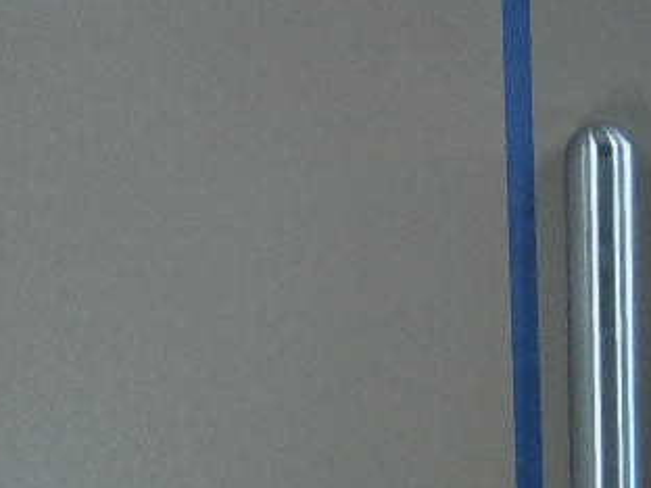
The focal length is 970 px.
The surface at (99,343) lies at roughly 359mm from the camera.
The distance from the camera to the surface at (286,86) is 351mm.
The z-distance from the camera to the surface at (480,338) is 351mm.
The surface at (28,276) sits 359mm from the camera.
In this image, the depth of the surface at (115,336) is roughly 358mm.
